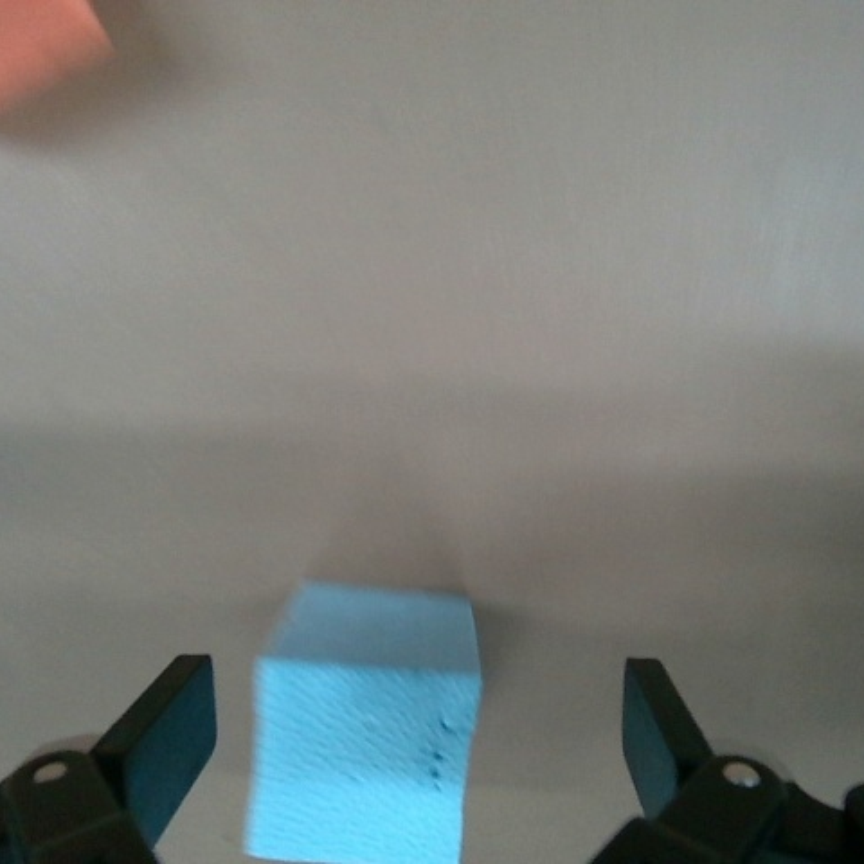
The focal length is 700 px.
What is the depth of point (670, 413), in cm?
23.9
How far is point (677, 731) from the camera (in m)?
0.119
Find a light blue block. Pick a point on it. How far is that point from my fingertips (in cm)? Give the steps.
Where the fingertips would meet: at (419, 703), depth ≈ 16.4 cm
Light blue block: at (364, 715), depth ≈ 18.3 cm
Forward = object depth - fingertip depth = 18.3 - 16.4 = 1.9 cm
Right of the fingertips ≈ -1.6 cm
Down from the fingertips ≈ 1.0 cm
Total distance = √(forward² + right² + down²) = √(1.9² + (-1.6)² + 1.0²) = 2.7 cm
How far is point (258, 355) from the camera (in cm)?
23.2
